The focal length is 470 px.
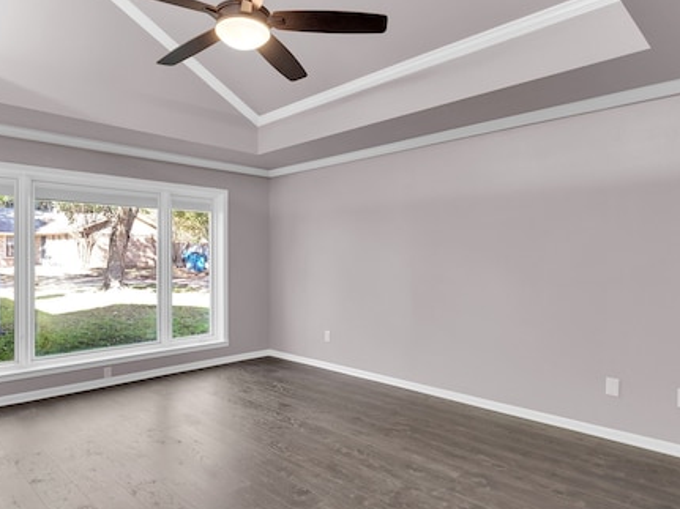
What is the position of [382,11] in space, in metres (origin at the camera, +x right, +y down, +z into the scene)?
(0.29, -1.66, 3.19)

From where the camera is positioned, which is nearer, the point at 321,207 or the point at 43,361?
the point at 43,361

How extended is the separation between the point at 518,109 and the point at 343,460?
9.56 feet

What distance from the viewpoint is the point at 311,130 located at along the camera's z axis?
14.9 ft

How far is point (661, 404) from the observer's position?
3.28m

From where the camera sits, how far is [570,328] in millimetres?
3683

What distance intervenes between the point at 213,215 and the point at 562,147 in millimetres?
3843

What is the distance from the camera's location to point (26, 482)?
2589 mm

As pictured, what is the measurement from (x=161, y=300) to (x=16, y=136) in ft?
6.98

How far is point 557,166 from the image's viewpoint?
3.78 metres

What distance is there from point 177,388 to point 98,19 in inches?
131

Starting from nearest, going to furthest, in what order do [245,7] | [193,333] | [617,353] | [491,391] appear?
[245,7], [617,353], [491,391], [193,333]

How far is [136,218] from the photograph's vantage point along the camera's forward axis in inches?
195

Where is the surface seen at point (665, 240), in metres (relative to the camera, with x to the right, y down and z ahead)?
(2.21, -0.10, 3.29)

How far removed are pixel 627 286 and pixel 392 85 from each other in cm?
234

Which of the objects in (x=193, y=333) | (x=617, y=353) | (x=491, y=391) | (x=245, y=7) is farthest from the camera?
(x=193, y=333)

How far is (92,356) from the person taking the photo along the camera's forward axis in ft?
15.0

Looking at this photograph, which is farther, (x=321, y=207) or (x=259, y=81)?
(x=321, y=207)

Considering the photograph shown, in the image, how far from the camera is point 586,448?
3311 millimetres

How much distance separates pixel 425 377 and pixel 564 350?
1.32 meters

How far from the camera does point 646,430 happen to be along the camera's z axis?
334cm

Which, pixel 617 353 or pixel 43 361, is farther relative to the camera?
pixel 43 361

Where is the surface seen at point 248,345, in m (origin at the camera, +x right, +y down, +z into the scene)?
(-1.17, 1.16, 5.87)
